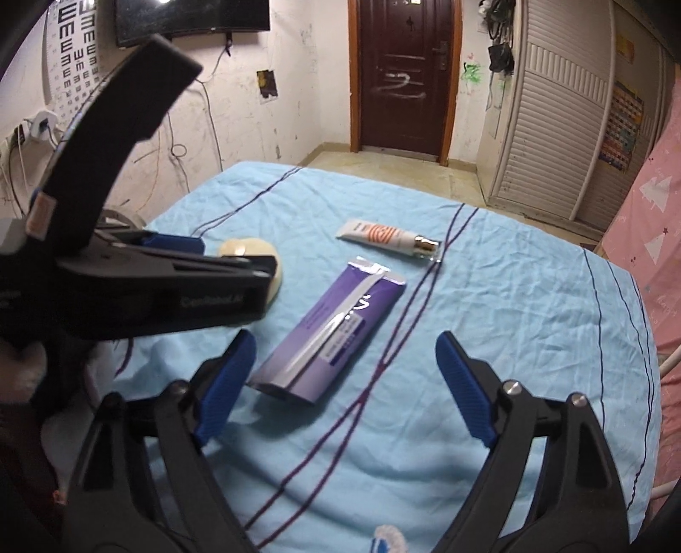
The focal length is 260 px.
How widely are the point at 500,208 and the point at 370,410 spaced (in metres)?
1.951

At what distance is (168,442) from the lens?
4.5 centimetres

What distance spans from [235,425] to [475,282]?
0.619ft

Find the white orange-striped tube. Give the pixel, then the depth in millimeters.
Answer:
(390, 237), 202 millimeters

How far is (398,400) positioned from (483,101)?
2343 millimetres

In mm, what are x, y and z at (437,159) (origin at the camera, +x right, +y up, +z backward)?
(848, 997, -2161)

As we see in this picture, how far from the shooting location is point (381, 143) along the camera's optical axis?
2.242 m

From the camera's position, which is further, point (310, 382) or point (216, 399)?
point (310, 382)

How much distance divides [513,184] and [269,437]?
6.412ft

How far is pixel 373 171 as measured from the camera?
201.2 centimetres

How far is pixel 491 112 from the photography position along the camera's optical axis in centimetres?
148.0

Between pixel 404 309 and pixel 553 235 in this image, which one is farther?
pixel 553 235

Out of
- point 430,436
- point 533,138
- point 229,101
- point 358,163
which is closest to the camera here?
point 430,436

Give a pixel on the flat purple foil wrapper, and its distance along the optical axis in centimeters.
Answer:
(330, 332), 13.6 centimeters

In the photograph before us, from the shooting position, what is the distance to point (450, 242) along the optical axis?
0.217 m

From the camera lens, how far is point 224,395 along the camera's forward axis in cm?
7.6

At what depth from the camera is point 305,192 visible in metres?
0.277

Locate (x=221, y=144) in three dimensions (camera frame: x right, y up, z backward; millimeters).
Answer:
(-621, 621, -1104)

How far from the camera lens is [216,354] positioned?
0.470 feet
